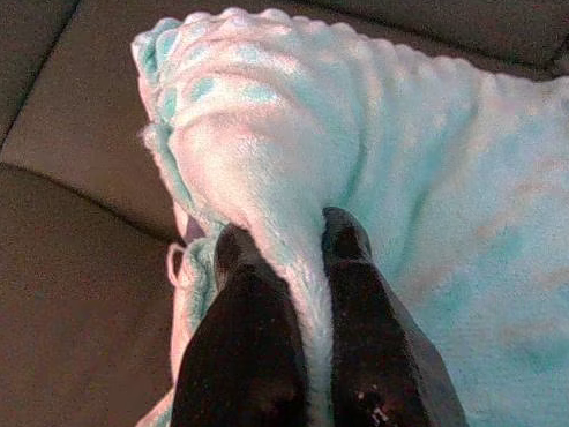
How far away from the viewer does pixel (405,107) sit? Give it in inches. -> 5.4 inches from the camera.
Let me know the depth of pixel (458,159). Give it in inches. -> The depth is 5.3 inches.
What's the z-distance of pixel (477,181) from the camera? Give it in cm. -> Estimated at 13.1 centimeters.
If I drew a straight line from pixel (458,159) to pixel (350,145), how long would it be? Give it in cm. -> Looks like 3.6 centimeters.
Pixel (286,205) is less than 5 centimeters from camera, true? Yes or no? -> no
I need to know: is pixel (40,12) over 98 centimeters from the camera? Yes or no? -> no
